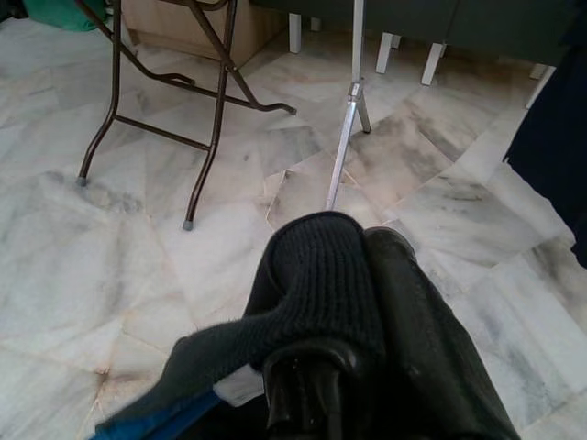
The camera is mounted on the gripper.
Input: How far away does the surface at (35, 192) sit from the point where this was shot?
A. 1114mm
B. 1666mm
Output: A.
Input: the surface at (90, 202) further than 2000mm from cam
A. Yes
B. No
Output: B.
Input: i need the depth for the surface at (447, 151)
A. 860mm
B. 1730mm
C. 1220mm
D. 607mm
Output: C.
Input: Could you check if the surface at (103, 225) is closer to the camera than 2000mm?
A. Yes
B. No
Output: A.
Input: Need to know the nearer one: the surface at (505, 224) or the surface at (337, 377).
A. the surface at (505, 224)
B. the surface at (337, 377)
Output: B.
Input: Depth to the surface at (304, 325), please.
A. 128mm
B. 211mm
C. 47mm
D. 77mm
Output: D.
